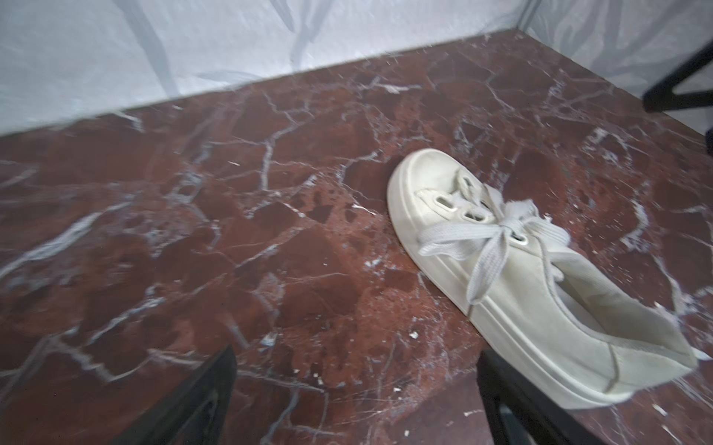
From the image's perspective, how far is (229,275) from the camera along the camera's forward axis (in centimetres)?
23.5

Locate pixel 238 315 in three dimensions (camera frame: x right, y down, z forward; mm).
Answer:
(-102, 76, 217)

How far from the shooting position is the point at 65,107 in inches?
13.59

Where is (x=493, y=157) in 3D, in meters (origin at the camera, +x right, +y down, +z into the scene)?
(0.194, -0.084, 0.352)

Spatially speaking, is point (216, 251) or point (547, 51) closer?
point (216, 251)

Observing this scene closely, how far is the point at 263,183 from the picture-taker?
29.6 cm

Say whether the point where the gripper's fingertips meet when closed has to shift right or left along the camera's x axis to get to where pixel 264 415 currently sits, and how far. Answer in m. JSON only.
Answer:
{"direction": "left", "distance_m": 0.066}

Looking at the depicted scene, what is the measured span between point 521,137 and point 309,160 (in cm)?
32.2

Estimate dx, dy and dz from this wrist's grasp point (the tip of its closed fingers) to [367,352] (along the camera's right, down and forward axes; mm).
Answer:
(11, 52, 116)

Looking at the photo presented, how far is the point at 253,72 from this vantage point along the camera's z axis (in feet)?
1.42

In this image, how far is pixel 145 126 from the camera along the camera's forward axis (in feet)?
1.08

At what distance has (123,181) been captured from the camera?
0.926ft

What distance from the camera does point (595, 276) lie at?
180 mm

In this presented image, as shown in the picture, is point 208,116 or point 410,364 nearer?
point 410,364

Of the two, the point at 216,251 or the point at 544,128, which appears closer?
the point at 216,251

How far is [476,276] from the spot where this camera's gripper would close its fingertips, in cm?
14.1

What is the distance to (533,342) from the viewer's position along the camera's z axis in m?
0.18

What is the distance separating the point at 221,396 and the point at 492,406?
0.306 ft

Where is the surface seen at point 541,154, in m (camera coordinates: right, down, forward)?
(0.272, -0.091, 0.364)

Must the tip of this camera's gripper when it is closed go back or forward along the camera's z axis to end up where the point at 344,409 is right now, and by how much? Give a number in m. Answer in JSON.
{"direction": "forward", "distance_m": 0.094}

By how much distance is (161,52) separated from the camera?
0.36 meters

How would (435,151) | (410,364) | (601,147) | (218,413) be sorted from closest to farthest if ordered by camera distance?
(218,413), (410,364), (435,151), (601,147)

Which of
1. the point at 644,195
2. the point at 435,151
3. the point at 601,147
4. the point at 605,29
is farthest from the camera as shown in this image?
the point at 605,29

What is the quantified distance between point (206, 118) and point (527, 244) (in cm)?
40.2

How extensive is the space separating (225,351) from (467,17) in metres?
0.76

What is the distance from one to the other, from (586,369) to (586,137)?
38.3cm

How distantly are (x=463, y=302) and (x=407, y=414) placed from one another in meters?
0.10
